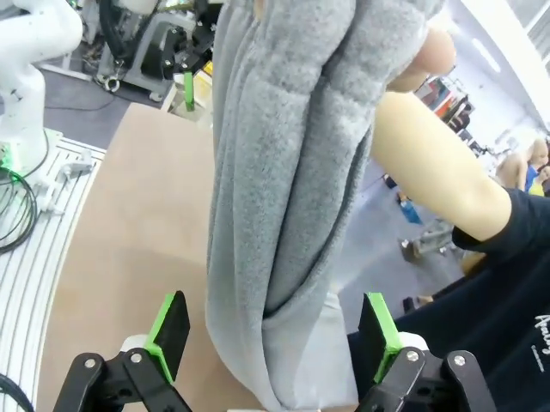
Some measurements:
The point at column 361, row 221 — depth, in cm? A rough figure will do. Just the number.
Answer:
271
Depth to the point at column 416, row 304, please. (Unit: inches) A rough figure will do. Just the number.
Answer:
94
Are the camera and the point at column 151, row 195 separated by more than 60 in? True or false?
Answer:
False
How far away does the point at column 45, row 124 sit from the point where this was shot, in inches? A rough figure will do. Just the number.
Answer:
62
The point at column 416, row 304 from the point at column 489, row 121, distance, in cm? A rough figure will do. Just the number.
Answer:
518
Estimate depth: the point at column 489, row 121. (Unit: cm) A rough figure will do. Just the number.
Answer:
527
